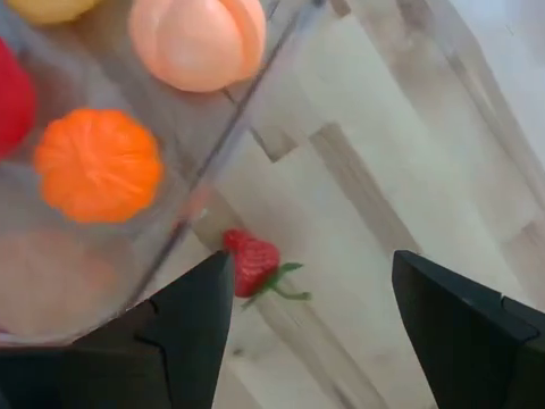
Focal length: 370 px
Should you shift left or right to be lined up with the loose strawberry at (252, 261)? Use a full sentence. From the hand's current position, the loose strawberry at (252, 261) is to the left.
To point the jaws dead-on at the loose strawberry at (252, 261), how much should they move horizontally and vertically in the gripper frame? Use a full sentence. To line the gripper up with the loose strawberry at (252, 261) in its own frame, it should move 0.028 metres to the left and 0.035 metres down.
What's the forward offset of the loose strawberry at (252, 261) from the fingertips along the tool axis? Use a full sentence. Moving straight along its axis, the tool tip reaches the level of the loose strawberry at (252, 261) after 0.064 metres.
